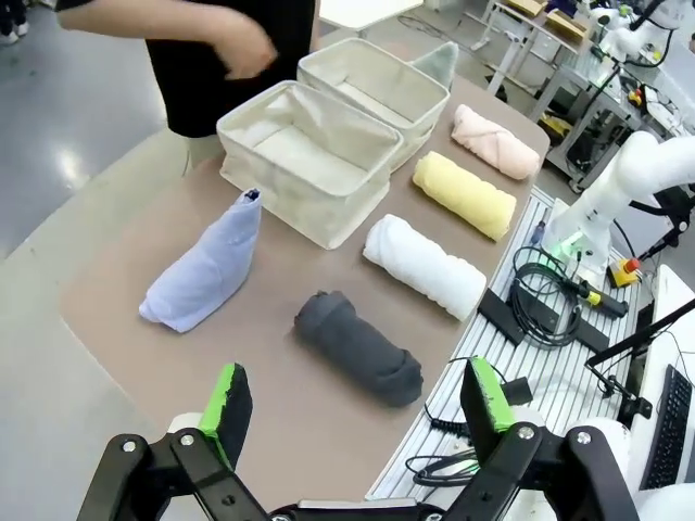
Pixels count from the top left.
distance the point at column 579, row 143 and the point at column 666, row 385
Answer in cm. Number only. 208.2
Measure how far the point at column 274, row 495 and the point at column 394, row 204 are from each other. Answer in cm. Number only. 56.7
dist the point at column 70, row 35 to the point at column 349, row 415, in cm? Number only. 362.8
Find the depth of the point at column 274, row 495. Answer in cm. Number only. 47.8
is the point at column 349, row 415 more distant from the lens than the point at column 70, row 35
Answer yes or no. no
Along the viewing direction, how far away is the point at column 510, row 366, in cm? Number only. 80.8
How far away does the point at column 579, row 143 sit from the point where this was shot, in cm? Number only. 231.2
Estimate the distance from the camera to the point at column 666, row 385. Answer in cm. Number only. 76.3
